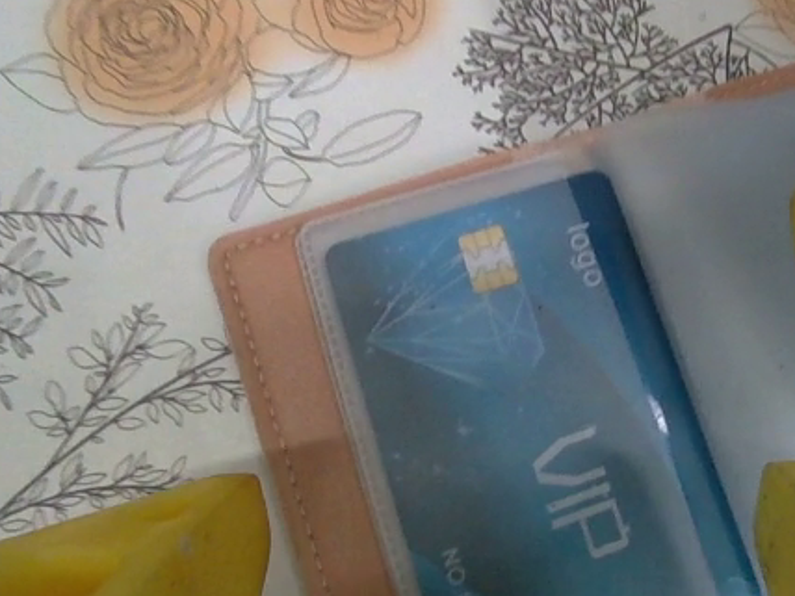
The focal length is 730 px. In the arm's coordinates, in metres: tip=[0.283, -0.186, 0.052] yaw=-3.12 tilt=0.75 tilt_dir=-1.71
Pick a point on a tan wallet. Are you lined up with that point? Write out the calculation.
Tan wallet: at (262, 290)
Spot straight below the gripper: (482, 491)
Gap right in the image ~ -0.040 m
Gap up in the image ~ 0.037 m
Image right, in the arm's axes = (cos(yaw), sin(yaw)) = (cos(-3.12), sin(-3.12)) = (-1.000, -0.022)
Image up, in the arm's axes = (-sin(yaw), cos(yaw)) = (0.022, -1.000)
Move = gap right * image right + gap up * image up = -0.040 * (-1.000, -0.022) + 0.037 * (0.022, -1.000) = (0.041, -0.036) m
New position = tip + move = (0.283, -0.186) + (0.041, -0.036) = (0.324, -0.222) m
Length of the move = sqrt(0.041**2 + (-0.036)**2) = 0.055 m
Lined up (within 0.02 m)? 0.055 >= 0.02, so no
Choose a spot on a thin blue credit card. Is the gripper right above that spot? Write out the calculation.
Thin blue credit card: at (569, 526)
Spot straight below the gripper: (482, 491)
Gap right in the image ~ 0.016 m
Gap up in the image ~ -0.005 m
Image right, in the arm's axes = (cos(yaw), sin(yaw)) = (cos(-3.12), sin(-3.12)) = (-1.000, -0.022)
Image up, in the arm's axes = (-sin(yaw), cos(yaw)) = (0.022, -1.000)
Move = gap right * image right + gap up * image up = 0.016 * (-1.000, -0.022) + (-0.005) * (0.022, -1.000) = (-0.016, 0.005) m
New position = tip + move = (0.283, -0.186) + (-0.016, 0.005) = (0.267, -0.181) m
Length of the move = sqrt((-0.016)**2 + 0.005**2) = 0.017 m
Lined up (within 0.02 m)? 0.017 < 0.02, so yes
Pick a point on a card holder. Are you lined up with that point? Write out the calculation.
Card holder: at (782, 379)
Spot straight below the gripper: (482, 491)
Gap right in the image ~ 0.057 m
Gap up in the image ~ 0.020 m
Image right, in the arm's axes = (cos(yaw), sin(yaw)) = (cos(-3.12), sin(-3.12)) = (-1.000, -0.022)
Image up, in the arm's axes = (-sin(yaw), cos(yaw)) = (0.022, -1.000)
Move = gap right * image right + gap up * image up = 0.057 * (-1.000, -0.022) + 0.020 * (0.022, -1.000) = (-0.057, -0.021) m
New position = tip + move = (0.283, -0.186) + (-0.057, -0.021) = (0.226, -0.207) m
Length of the move = sqrt((-0.057)**2 + (-0.021)**2) = 0.061 m
Lined up (within 0.02 m)? 0.061 >= 0.02, so no
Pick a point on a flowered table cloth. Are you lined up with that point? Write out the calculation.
Flowered table cloth: at (192, 17)
Spot straight below the gripper: (482, 491)
Gap right in the image ~ -0.058 m
Gap up in the image ~ 0.092 m
Image right, in the arm's axes = (cos(yaw), sin(yaw)) = (cos(-3.12), sin(-3.12)) = (-1.000, -0.022)
Image up, in the arm's axes = (-sin(yaw), cos(yaw)) = (0.022, -1.000)
Move = gap right * image right + gap up * image up = -0.058 * (-1.000, -0.022) + 0.092 * (0.022, -1.000) = (0.060, -0.091) m
New position = tip + move = (0.283, -0.186) + (0.060, -0.091) = (0.343, -0.277) m
Length of the move = sqrt(0.060**2 + (-0.091)**2) = 0.109 m
Lined up (within 0.02 m)? 0.109 >= 0.02, so no
